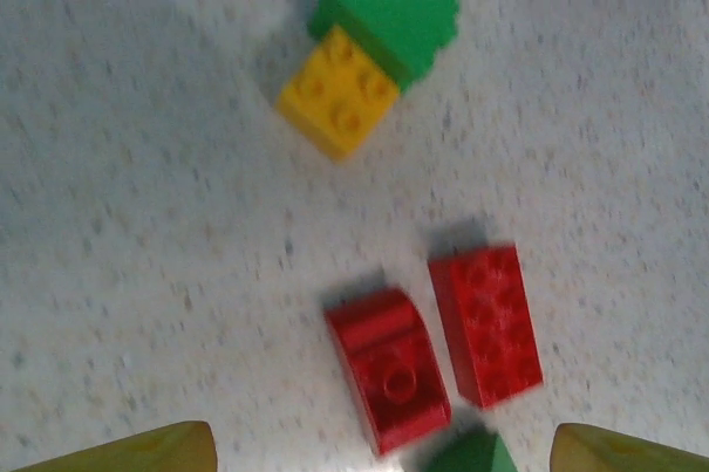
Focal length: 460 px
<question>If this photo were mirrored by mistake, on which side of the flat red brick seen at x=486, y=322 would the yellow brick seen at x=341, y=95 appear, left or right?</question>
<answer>right</answer>
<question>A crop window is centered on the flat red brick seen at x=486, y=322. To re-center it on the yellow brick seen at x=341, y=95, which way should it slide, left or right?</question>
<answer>left</answer>
